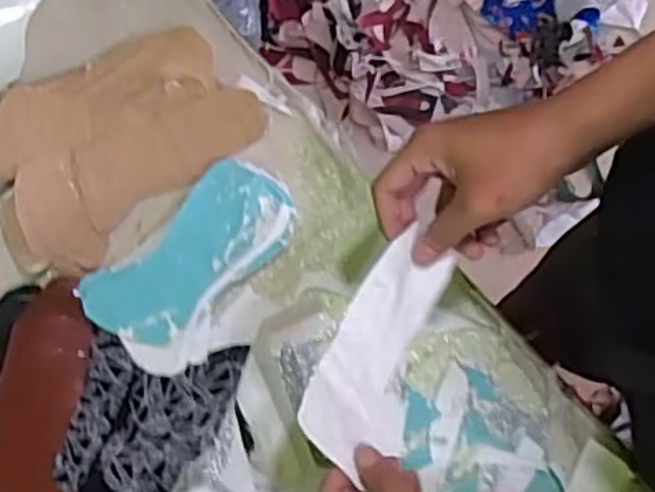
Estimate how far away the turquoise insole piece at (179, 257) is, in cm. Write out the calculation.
Edge pixels: (105, 332), (280, 182)
Physical size ≈ 18.4 cm
Apparent size = √((280 - 105)² + (332 - 182)²) = 230 px
Focal length ≈ 790 px
Distance = focal length · physical size / apparent size = 790 · 18.4 / 230 = 63.2 cm
